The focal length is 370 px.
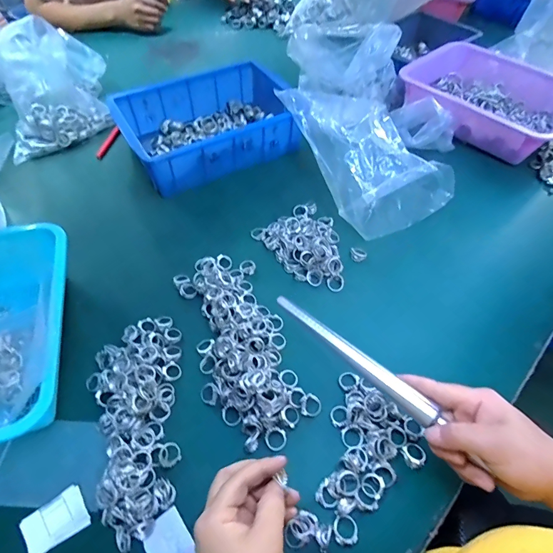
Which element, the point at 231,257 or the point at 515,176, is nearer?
the point at 231,257

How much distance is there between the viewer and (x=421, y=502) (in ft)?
1.165

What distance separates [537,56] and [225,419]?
3.837 feet

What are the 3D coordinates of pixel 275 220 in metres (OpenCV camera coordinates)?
(-0.001, -0.087, 0.570)

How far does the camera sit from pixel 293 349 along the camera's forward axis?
448 millimetres

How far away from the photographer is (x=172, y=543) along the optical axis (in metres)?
0.337

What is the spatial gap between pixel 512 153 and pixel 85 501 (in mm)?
773

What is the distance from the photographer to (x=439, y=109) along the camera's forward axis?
61.5 centimetres

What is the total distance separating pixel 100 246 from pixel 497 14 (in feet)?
3.918

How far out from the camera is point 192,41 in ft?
3.172

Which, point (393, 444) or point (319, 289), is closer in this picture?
point (393, 444)

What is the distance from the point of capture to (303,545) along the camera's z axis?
33.0 centimetres

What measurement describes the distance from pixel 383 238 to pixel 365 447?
299 millimetres

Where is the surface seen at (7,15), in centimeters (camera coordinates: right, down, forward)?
(-138.5, -134.3, 188.3)

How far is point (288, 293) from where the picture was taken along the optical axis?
1.637 ft

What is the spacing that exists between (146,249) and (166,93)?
0.326 m

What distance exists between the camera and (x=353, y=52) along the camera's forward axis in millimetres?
730

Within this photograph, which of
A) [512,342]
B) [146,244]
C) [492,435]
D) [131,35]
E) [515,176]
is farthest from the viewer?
[131,35]

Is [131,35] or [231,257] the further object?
[131,35]

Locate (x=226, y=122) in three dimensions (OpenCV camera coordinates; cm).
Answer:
(-9.3, -28.4, 67.8)

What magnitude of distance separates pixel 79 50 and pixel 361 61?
57.4 centimetres

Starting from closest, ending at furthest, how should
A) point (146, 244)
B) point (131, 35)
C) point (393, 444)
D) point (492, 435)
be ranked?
point (492, 435) → point (393, 444) → point (146, 244) → point (131, 35)

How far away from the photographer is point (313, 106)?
1.962 feet
